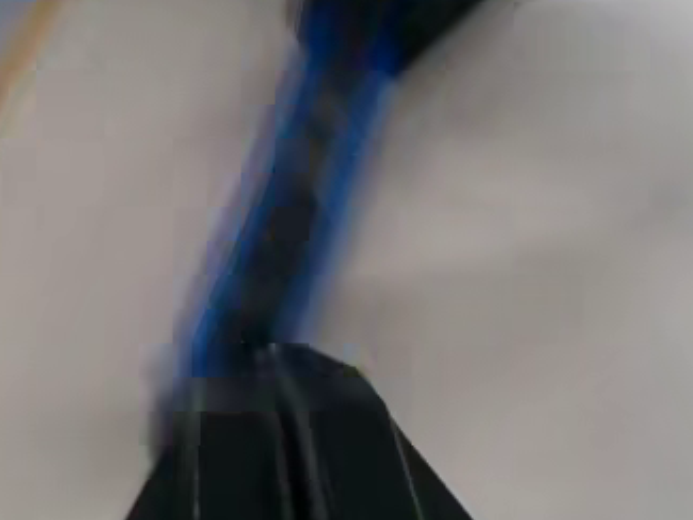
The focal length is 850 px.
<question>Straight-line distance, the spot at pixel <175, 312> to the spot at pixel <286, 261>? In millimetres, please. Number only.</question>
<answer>16</answer>
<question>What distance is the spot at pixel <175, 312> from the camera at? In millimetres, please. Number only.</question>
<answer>109</answer>
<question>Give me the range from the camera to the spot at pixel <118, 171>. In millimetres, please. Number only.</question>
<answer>116</answer>
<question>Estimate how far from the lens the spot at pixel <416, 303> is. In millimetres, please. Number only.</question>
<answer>119</answer>
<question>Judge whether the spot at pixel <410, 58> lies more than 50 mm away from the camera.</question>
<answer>yes</answer>
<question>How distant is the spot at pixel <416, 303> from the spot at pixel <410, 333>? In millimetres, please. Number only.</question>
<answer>5</answer>
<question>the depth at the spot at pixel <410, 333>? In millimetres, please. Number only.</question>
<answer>117</answer>
